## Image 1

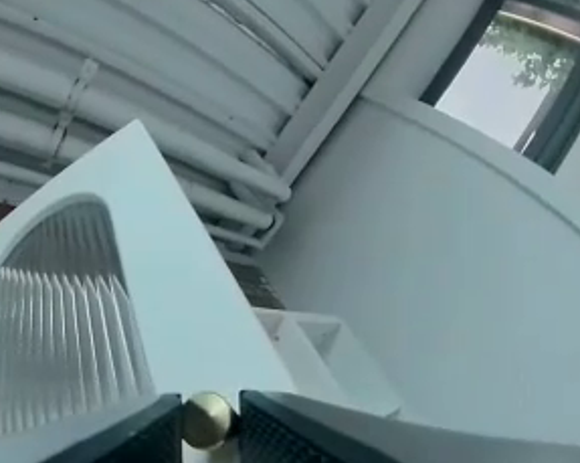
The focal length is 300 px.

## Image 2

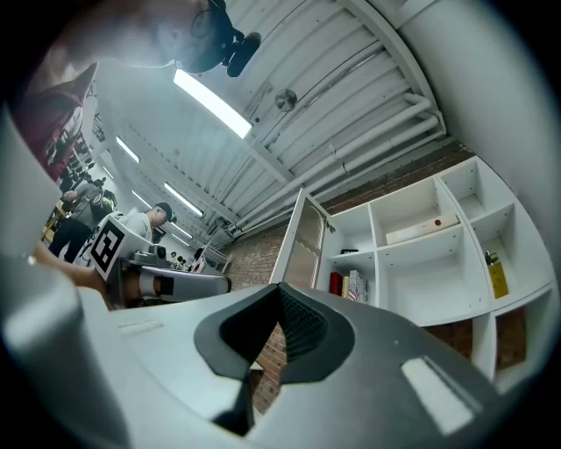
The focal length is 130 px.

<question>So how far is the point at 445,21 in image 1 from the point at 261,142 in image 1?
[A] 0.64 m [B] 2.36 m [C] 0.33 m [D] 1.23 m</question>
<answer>D</answer>
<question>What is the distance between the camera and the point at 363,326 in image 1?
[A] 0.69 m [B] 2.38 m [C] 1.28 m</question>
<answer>C</answer>
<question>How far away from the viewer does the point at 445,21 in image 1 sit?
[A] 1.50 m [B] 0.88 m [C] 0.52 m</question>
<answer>A</answer>
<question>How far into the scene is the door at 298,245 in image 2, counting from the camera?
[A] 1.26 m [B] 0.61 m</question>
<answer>B</answer>
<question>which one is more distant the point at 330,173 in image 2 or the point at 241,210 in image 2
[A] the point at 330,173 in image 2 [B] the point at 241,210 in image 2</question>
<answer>B</answer>
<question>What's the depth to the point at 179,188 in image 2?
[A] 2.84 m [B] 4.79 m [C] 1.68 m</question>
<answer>A</answer>
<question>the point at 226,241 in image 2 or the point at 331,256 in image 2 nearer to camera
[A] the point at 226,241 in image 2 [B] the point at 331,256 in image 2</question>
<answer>B</answer>
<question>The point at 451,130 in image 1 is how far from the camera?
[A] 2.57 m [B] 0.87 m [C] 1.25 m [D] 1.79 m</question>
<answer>C</answer>
